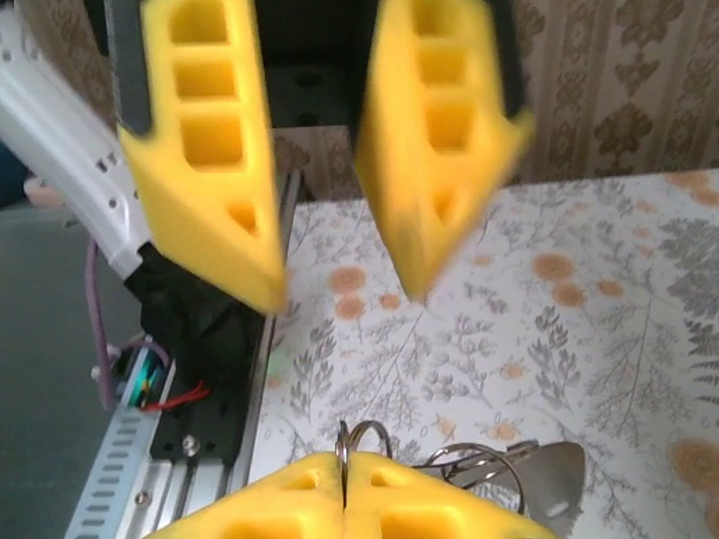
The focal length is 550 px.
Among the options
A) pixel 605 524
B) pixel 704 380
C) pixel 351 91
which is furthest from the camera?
pixel 704 380

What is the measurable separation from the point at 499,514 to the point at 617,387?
16.16 inches

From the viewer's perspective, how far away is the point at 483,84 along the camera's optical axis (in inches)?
4.19

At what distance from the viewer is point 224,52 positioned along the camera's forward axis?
0.097 metres

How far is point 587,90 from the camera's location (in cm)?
64.9

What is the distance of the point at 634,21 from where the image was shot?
0.598 m

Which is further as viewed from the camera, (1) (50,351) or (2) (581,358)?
(1) (50,351)

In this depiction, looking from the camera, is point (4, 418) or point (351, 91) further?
point (4, 418)

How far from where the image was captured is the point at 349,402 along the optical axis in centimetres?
44.7

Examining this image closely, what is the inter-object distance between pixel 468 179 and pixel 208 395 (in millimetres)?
401

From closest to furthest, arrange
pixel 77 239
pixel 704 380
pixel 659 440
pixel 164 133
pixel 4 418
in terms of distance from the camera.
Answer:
pixel 164 133 → pixel 659 440 → pixel 704 380 → pixel 4 418 → pixel 77 239

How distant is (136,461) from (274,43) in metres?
0.387

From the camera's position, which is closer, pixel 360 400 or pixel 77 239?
pixel 360 400

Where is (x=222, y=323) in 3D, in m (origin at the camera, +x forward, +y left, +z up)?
(0.432, 0.110, -0.043)

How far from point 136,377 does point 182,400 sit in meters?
0.075

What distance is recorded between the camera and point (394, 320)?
20.11 inches

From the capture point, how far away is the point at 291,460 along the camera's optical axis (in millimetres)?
413

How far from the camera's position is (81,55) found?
2.042 ft

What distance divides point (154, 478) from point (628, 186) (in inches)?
22.39

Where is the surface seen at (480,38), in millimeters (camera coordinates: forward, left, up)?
(109, -24, 46)

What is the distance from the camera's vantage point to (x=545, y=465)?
0.389 metres

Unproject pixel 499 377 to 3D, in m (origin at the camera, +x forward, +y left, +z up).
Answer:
(0.450, -0.114, -0.089)

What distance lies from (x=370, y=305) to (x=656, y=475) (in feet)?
0.877
